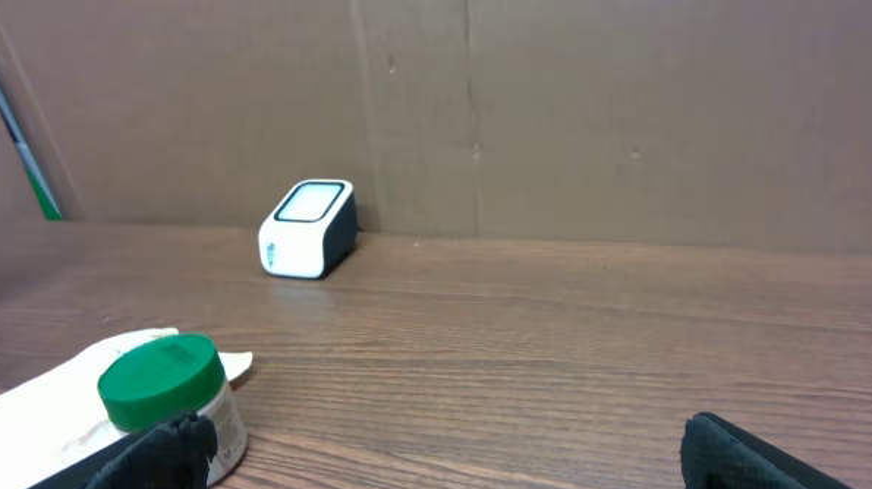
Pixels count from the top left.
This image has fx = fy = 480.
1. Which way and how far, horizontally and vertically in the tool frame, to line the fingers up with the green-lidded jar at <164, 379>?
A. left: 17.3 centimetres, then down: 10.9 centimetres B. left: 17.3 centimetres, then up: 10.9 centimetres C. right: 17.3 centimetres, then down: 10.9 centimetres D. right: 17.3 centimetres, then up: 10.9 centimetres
A
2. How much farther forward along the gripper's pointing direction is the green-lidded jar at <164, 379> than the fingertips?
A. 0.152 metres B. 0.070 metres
A
